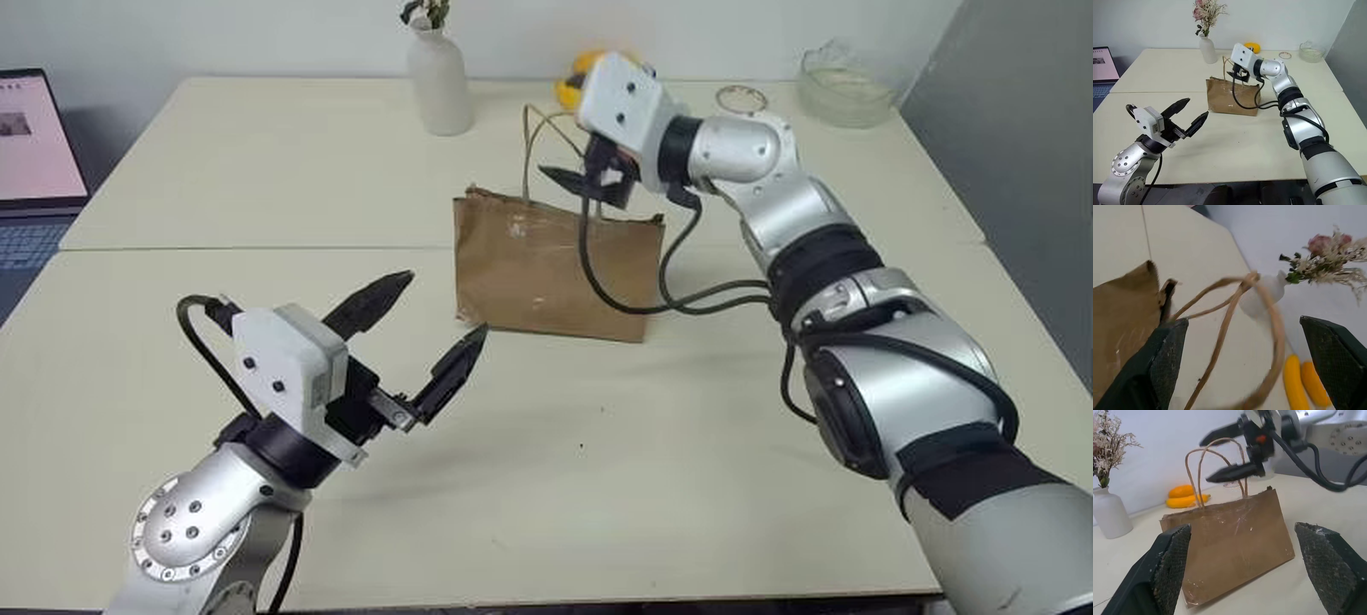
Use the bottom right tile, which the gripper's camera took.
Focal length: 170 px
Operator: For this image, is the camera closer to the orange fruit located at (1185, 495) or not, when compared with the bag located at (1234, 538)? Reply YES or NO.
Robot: NO
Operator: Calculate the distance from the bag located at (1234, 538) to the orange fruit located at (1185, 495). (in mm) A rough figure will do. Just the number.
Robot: 475
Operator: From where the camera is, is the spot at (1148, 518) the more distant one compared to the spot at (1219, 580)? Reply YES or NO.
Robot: YES
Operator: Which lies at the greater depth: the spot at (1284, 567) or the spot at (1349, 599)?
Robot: spot at (1284, 567)
